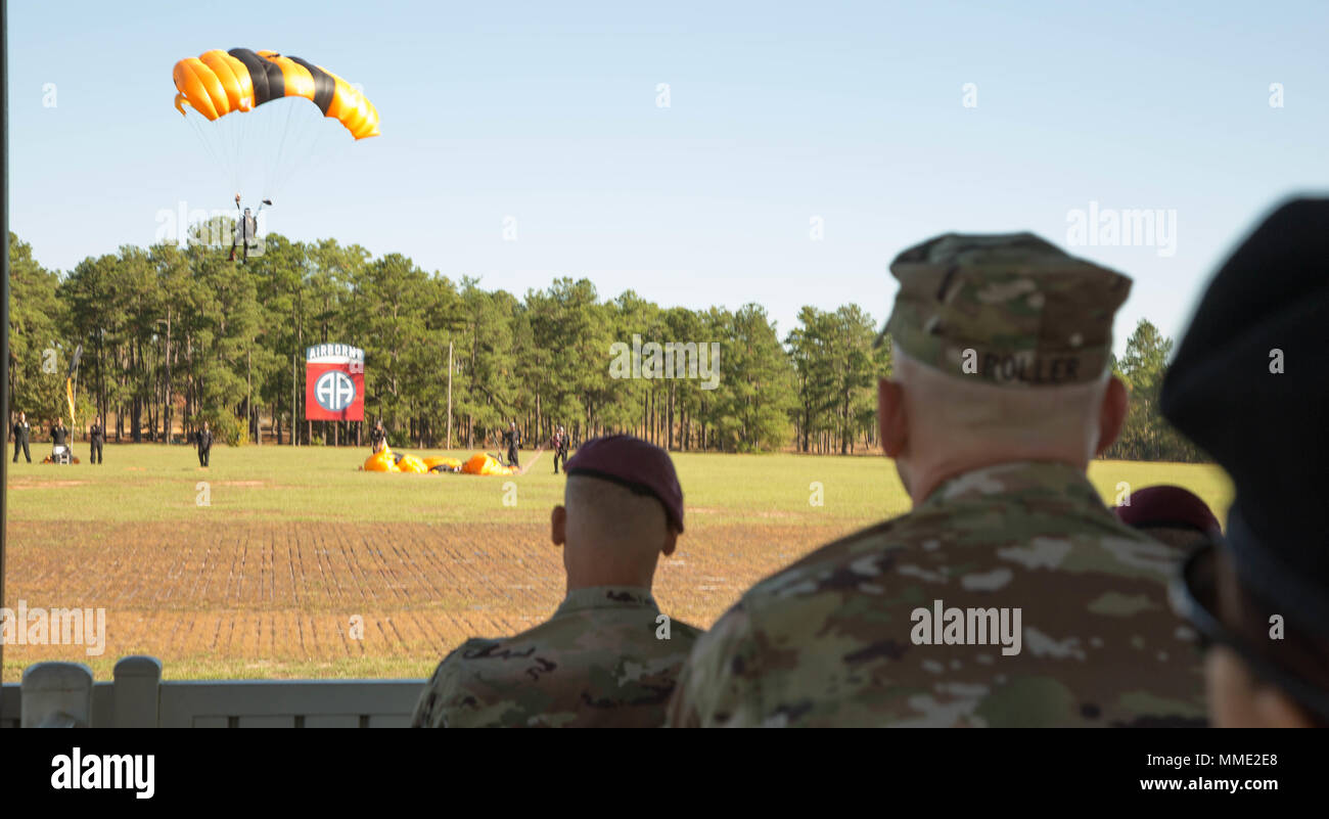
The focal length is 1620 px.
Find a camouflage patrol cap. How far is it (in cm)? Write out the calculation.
Position in the image: (1005, 310)
Edges: (896, 297), (1111, 323)
Size in the image = √((1111 − 896)² + (323 − 297)²) = 217 px
Real size ≈ 17.4 cm
Distance = focal length × real size ÷ size in the image = 1620 × 17.4 ÷ 217 = 129.9 cm
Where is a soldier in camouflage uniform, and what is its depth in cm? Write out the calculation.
Position in the image: (974, 534)
Edges: (890, 725), (1086, 262)
Size in the image = √((1086 − 890)² + (725 − 262)²) = 503 px
Real size ≈ 38.1 cm
Distance = focal length × real size ÷ size in the image = 1620 × 38.1 ÷ 503 = 122.7 cm
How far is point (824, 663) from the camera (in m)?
1.193
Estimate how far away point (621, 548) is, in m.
1.844
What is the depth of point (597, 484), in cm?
184.0
